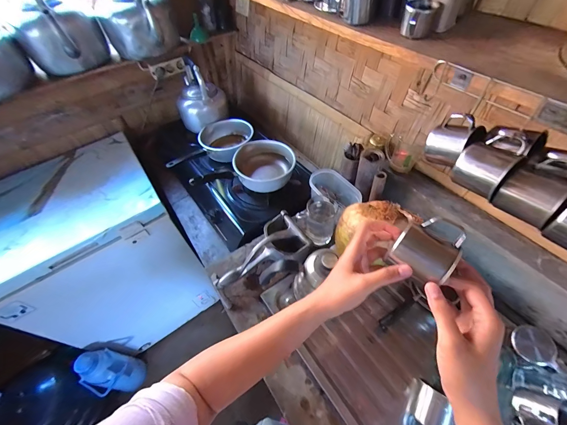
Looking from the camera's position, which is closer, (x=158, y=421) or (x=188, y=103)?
(x=158, y=421)

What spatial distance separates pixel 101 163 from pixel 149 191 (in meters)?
0.367

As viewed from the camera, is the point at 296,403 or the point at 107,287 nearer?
the point at 296,403

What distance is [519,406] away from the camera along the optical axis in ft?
1.419

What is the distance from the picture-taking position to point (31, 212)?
37.20 inches

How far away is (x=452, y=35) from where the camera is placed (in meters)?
0.436

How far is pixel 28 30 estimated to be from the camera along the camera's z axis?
2.589 ft

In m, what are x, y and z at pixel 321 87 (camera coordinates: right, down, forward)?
(0.127, -0.421, 0.874)

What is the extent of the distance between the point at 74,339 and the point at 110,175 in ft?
2.230

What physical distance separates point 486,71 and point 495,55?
0.046 metres

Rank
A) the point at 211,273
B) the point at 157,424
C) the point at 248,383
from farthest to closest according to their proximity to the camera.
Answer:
1. the point at 211,273
2. the point at 248,383
3. the point at 157,424

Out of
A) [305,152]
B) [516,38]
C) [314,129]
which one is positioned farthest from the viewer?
[305,152]

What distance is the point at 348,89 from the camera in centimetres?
79.4

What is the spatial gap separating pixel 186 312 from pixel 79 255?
0.716 meters

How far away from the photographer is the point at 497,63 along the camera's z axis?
0.370 meters

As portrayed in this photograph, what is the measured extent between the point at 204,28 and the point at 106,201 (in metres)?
0.785

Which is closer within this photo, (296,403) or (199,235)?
(296,403)

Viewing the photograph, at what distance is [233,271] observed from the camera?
618mm

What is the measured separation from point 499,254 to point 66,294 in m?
1.264

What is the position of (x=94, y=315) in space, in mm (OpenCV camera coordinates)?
(-761, 416, 1067)

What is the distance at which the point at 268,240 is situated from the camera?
1.970ft

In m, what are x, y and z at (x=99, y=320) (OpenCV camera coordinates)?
(-0.764, 0.448, 1.099)

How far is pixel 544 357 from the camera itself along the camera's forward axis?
47.4cm
